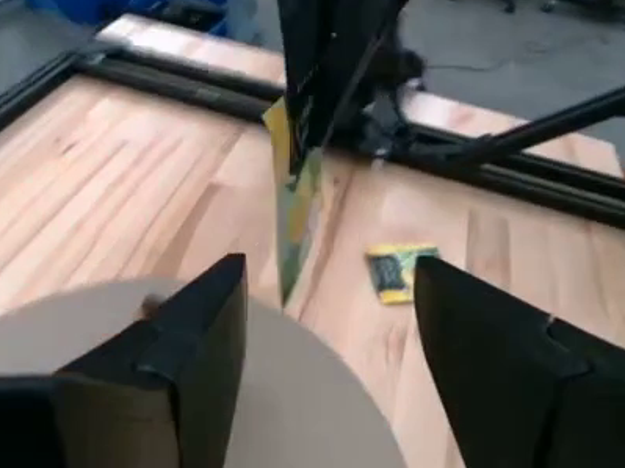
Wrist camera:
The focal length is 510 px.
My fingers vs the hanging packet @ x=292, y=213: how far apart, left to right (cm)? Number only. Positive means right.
-0.9

